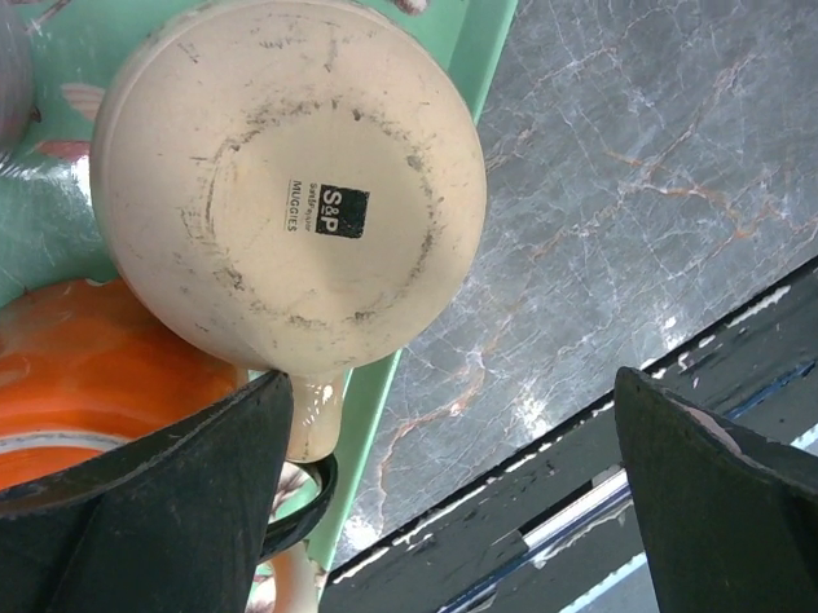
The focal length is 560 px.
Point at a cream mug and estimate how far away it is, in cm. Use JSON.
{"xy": [290, 181], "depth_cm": 11.5}
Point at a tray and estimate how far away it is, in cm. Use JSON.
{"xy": [12, 239], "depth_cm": 17.5}
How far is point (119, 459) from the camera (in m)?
0.09
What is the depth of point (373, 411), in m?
0.23
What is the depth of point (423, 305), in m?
0.14
